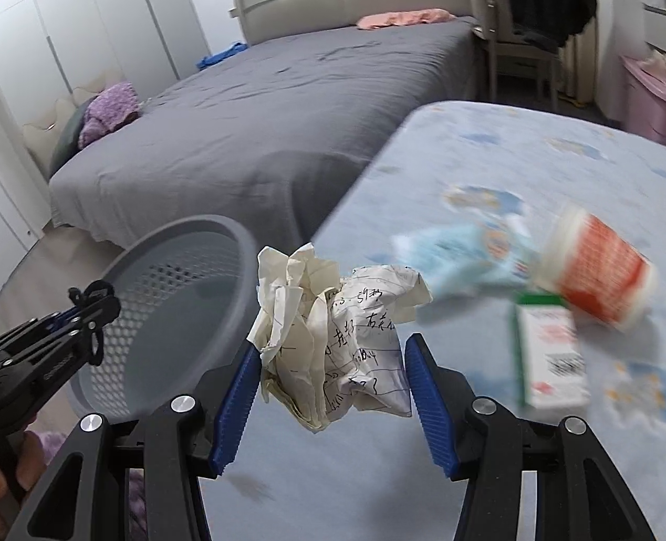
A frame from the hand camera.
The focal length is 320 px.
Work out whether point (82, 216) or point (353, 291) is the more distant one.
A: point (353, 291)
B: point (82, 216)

B

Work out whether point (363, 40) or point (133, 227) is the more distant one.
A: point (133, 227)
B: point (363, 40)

B

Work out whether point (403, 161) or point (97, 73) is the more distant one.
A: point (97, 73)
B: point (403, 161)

A

